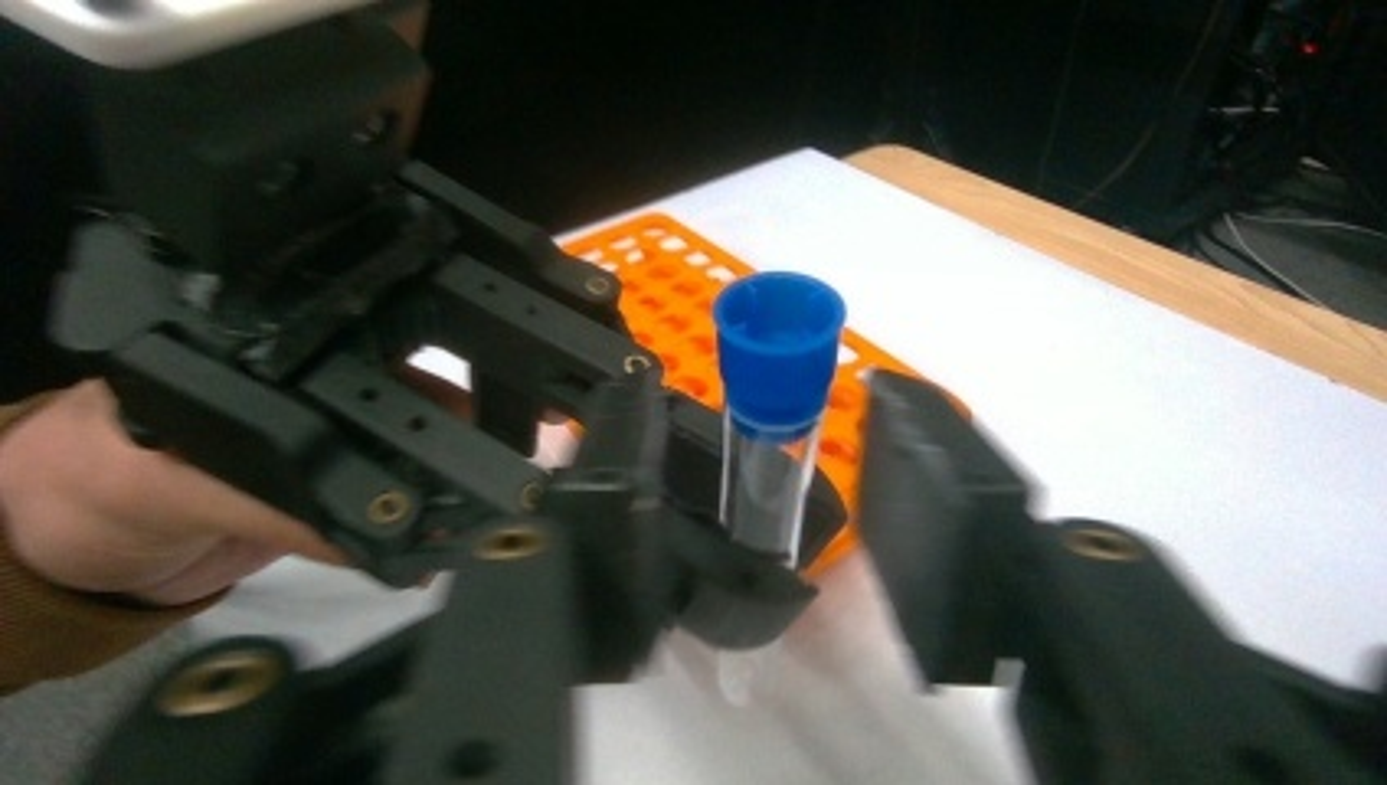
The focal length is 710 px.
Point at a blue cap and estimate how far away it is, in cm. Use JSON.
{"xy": [776, 312], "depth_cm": 9.0}
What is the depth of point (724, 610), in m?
0.116
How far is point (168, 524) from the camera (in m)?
0.140
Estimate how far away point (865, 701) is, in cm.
24.6
